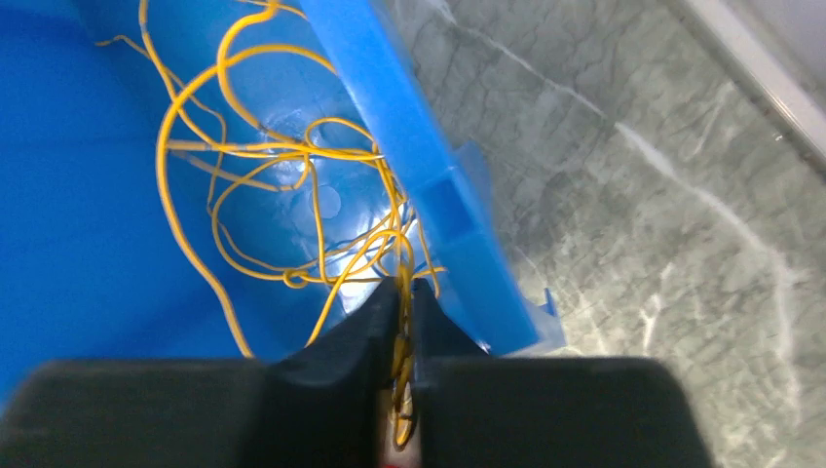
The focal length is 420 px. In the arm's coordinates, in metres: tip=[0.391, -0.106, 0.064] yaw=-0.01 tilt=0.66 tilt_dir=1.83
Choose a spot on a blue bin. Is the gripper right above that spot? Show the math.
Blue bin: at (107, 296)
Where the gripper would land: (430, 247)
Offset right in the image: about -0.099 m
Offset up in the image: about -0.002 m
Image right, in the arm's axes = (cos(yaw), sin(yaw)) = (cos(-0.01), sin(-0.01)) = (1.000, -0.010)
Image up, in the arm's axes = (-sin(yaw), cos(yaw)) = (0.010, 1.000)
Move = offset right * image right + offset up * image up = -0.099 * (1.000, -0.010) + (-0.002) * (0.010, 1.000) = (-0.099, -0.001) m
Goal = tip + move = (0.391, -0.106) + (-0.099, -0.001) = (0.292, -0.107) m
Length of the move = sqrt((-0.099)^2 + (-0.001)^2) = 0.099 m
Lined up (within 0.02 m)? 0.099 >= 0.02, so no
